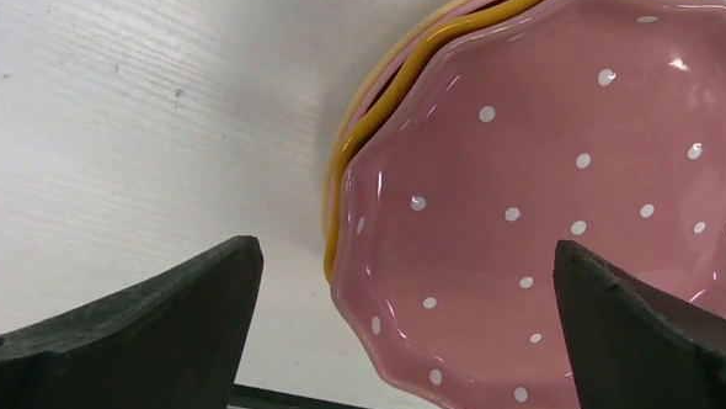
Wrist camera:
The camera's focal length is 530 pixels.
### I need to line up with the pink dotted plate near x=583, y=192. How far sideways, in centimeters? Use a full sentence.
To be in line with the pink dotted plate near x=583, y=192, the fingertips should slide 7.0 centimeters right.

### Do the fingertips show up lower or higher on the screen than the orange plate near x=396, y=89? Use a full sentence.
In the frame, the fingertips appear lower than the orange plate near x=396, y=89.

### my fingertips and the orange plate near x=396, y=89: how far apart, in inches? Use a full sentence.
Distance from the claw tips to the orange plate near x=396, y=89 is estimated at 2.3 inches.

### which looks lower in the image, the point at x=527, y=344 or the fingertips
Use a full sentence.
In the image, the point at x=527, y=344 appears lower than the fingertips.

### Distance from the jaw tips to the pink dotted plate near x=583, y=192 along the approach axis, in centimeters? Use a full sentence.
Only counting the approach direction, the pink dotted plate near x=583, y=192 is forward of the fingertip plane by 5.5 centimeters.

